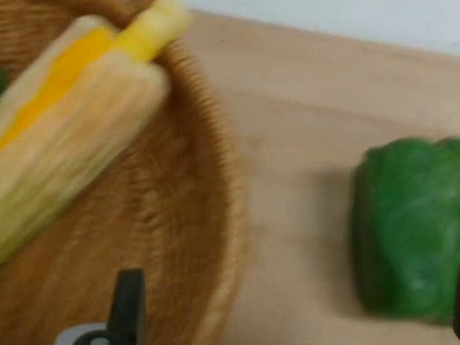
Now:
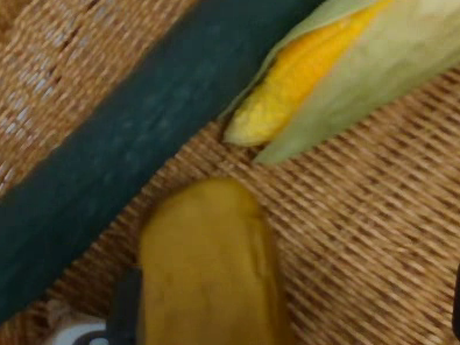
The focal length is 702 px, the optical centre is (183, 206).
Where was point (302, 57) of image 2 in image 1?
out of view
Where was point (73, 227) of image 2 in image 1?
out of view
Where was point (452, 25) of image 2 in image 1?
[7, 206]
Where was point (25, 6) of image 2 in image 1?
out of view
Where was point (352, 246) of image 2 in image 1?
out of view
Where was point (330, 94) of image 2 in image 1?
out of view
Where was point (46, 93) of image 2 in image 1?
out of view
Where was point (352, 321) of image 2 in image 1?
out of view
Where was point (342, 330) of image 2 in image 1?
out of view
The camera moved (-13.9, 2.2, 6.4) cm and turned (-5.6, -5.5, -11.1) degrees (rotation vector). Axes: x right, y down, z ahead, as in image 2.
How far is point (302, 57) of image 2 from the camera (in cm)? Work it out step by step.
In image 1: out of view, so can't triangulate
Estimated depth ≈ 27.6 cm
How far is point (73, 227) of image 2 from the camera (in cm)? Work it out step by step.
In image 1: out of view, so can't triangulate
Estimated depth ≈ 25.5 cm
